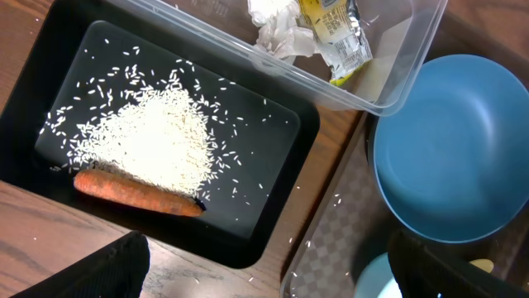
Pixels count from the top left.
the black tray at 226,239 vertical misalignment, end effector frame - 6.0 inches down
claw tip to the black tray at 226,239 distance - 8.8 inches
